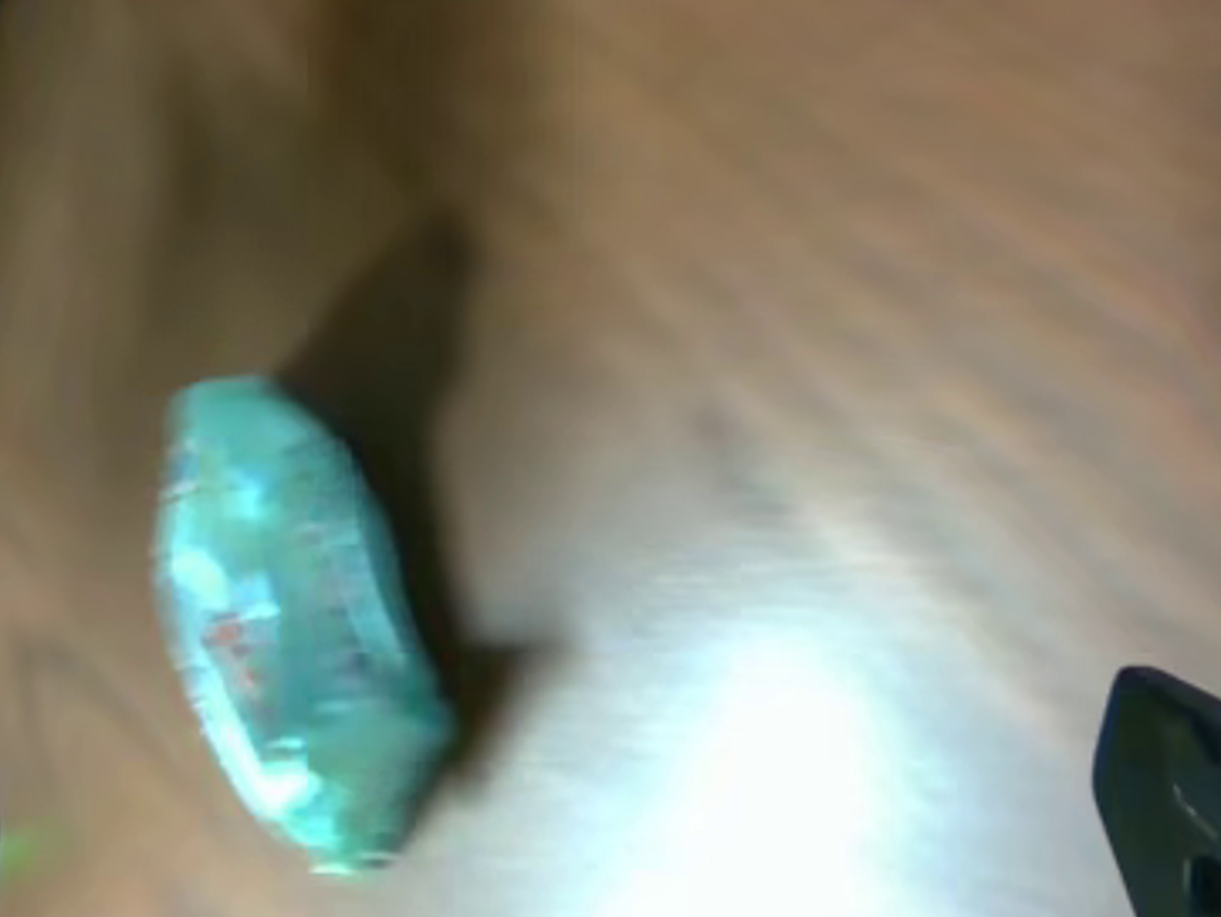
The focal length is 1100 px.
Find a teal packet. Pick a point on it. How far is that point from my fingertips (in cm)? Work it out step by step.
Where the fingertips would meet: at (512, 794), depth ≈ 9.5 cm
Teal packet: at (279, 593), depth ≈ 23.8 cm
Ahead = object depth - fingertip depth = 23.8 - 9.5 = 14.3 cm
Right of the fingertips ≈ -5.1 cm
Down from the fingertips ≈ 0.9 cm
Distance = √(ahead² + right² + down²) = √(14.3² + (-5.1)² + 0.9²) = 15.2 cm
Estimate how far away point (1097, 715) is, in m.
0.171
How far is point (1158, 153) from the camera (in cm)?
16.5
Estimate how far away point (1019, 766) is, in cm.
17.9
